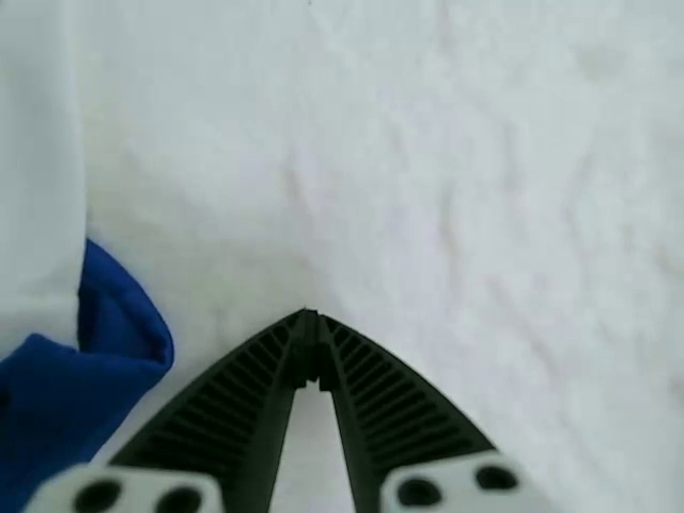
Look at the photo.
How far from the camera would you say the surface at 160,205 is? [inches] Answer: 4.7
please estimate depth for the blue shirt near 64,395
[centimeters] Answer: 10.9
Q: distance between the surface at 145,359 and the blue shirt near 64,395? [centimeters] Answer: 1.8
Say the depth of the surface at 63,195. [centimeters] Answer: 11.3
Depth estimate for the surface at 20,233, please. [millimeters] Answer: 109
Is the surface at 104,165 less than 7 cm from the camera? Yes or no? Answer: No.
